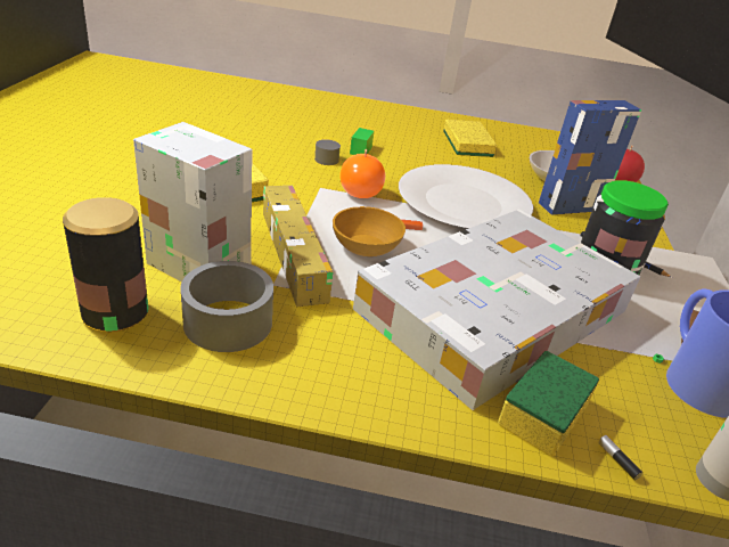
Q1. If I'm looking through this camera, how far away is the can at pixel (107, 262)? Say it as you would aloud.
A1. Fifty-seven centimetres.

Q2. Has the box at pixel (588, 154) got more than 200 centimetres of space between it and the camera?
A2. No.

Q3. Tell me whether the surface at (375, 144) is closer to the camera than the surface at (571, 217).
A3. No.

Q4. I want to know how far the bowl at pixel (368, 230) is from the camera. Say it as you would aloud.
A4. Eighty-two centimetres.

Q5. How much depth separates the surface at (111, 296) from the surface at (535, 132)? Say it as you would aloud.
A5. Sixty-four centimetres.

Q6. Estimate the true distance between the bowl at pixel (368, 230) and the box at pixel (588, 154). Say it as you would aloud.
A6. Thirty-five centimetres.

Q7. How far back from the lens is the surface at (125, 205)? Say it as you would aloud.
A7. Fifty-nine centimetres.

